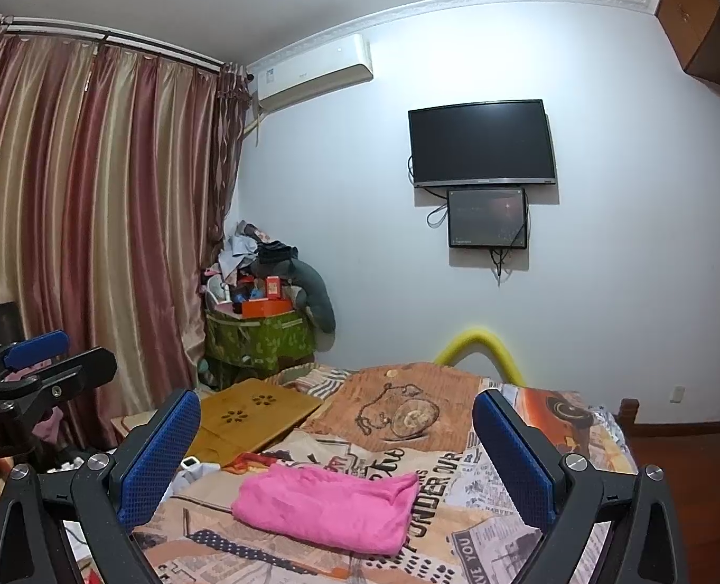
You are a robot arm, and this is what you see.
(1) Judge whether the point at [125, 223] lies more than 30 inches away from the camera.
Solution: Yes.
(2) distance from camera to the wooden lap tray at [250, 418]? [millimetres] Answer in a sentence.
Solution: The z-distance from the camera to the wooden lap tray at [250, 418] is 860 millimetres.
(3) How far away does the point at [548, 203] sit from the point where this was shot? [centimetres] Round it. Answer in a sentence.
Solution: Measured from the camera, the point at [548, 203] is 136 centimetres away.
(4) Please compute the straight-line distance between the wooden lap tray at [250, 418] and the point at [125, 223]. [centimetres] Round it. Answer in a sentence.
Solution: The distance from the wooden lap tray at [250, 418] to the point at [125, 223] is 131 centimetres.
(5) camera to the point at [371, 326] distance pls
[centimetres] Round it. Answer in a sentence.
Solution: The estimated depth of the point at [371, 326] from the camera is 188 centimetres.
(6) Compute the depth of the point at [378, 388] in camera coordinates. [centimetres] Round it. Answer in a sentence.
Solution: The point at [378, 388] lies at roughly 93 centimetres from the camera.
